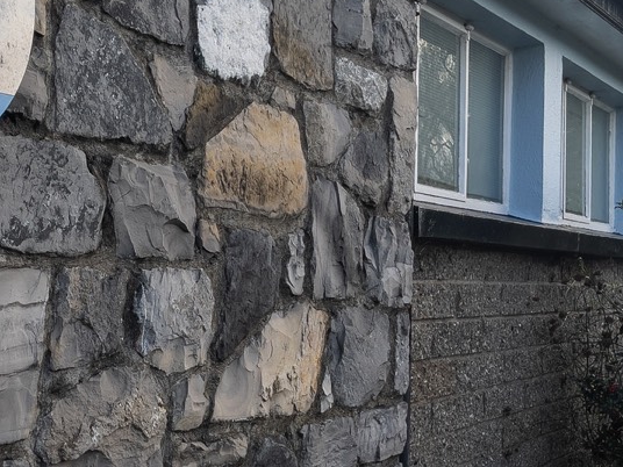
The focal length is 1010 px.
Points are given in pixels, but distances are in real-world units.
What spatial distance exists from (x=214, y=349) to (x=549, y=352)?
9.81 ft

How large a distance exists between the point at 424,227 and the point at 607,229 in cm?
348

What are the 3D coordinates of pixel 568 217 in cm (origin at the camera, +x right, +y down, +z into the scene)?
(145, -9, 603)

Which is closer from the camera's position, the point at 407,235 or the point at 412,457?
the point at 407,235

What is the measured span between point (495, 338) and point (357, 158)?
1742mm

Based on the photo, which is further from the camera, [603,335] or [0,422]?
[603,335]

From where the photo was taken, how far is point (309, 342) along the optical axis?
2607 mm

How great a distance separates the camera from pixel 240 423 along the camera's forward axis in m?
2.35

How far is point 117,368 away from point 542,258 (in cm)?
318

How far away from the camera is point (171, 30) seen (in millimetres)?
2164

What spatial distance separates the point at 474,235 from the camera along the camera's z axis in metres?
3.91

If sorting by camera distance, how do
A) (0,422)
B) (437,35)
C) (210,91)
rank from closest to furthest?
(0,422) < (210,91) < (437,35)

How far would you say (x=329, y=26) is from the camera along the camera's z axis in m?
2.74

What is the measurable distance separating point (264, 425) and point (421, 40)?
2403mm

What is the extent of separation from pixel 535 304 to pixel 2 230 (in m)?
3.38

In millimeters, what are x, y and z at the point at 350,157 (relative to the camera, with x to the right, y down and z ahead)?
(102, -207, 2804)

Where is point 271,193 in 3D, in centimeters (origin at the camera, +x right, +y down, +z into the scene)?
(-10, -10, 246)

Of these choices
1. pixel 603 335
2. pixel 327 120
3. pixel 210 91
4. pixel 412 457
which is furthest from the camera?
pixel 603 335

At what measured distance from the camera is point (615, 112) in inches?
271

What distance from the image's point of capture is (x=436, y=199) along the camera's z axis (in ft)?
14.4

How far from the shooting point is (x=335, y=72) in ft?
9.06

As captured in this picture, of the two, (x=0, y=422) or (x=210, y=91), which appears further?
(x=210, y=91)

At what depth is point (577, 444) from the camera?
527 centimetres
